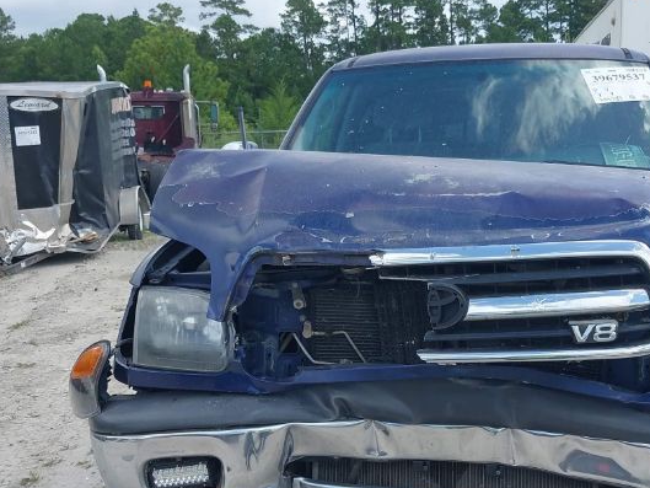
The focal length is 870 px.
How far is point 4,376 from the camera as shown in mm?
6565

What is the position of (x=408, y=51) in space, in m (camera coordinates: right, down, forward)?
(0.43, -1.00, 4.55)

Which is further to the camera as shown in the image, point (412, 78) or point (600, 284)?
point (412, 78)

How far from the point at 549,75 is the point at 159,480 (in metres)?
2.55

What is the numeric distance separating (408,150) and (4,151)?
8.40 m

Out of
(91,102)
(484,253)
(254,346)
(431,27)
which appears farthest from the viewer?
(431,27)

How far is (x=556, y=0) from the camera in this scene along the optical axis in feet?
221

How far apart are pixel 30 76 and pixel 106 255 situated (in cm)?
6950

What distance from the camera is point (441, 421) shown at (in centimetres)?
246

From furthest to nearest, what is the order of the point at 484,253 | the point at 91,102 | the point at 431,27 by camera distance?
the point at 431,27, the point at 91,102, the point at 484,253

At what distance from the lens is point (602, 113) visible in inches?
150

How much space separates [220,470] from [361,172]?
39.6 inches

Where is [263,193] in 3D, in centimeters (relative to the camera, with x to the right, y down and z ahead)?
(-18, -15, 266)

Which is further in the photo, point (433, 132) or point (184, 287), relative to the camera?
point (433, 132)

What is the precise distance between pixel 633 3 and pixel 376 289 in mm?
11313

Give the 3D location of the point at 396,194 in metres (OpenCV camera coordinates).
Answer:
(0.21, -0.14, 2.56)

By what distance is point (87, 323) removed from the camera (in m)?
8.08

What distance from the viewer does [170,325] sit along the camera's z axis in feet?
8.95

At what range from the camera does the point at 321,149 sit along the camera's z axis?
4.08 m

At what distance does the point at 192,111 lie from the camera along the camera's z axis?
18.4 m

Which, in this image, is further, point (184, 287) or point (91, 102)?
point (91, 102)

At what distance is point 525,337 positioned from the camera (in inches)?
93.7

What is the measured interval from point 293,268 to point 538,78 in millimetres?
1890
